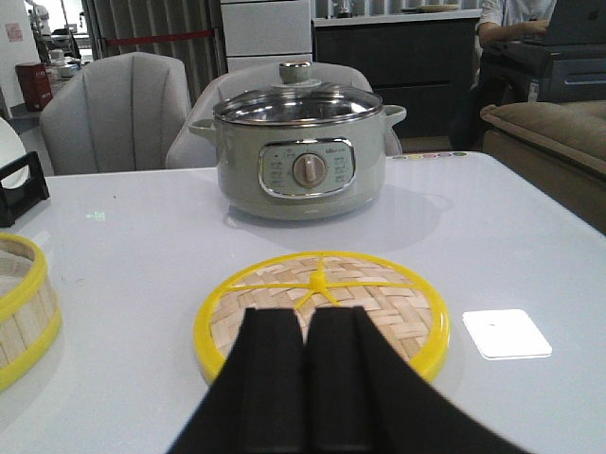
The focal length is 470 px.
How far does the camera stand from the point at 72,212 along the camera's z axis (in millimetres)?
708

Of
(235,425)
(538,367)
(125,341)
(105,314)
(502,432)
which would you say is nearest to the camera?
(235,425)

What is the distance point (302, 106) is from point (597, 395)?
0.448 m

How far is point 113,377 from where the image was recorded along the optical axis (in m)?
0.377

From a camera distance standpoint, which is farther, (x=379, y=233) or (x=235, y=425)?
(x=379, y=233)

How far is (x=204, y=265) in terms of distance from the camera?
21.22 inches

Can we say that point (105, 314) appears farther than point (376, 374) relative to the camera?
Yes

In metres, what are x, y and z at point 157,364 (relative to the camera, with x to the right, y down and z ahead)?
(-0.118, 0.123, 0.390)

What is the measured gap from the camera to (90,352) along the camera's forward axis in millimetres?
408

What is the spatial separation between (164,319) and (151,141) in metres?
1.140

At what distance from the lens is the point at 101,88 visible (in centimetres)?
148.2

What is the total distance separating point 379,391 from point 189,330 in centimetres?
37.4

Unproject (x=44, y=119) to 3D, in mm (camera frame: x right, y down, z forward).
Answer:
(-766, -289, 1406)

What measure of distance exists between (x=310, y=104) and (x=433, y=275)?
11.02 inches

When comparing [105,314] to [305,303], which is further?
[105,314]

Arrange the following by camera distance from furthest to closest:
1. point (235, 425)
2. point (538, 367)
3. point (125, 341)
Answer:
1. point (125, 341)
2. point (538, 367)
3. point (235, 425)

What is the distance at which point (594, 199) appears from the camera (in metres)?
1.161

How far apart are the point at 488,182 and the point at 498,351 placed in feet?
1.376

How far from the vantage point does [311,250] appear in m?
0.560

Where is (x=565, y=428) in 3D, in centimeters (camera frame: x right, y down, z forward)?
(17.7, 14.2, 31.2)

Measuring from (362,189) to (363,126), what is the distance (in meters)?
0.083

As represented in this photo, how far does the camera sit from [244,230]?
2.030 feet

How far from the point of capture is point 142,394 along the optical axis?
359mm
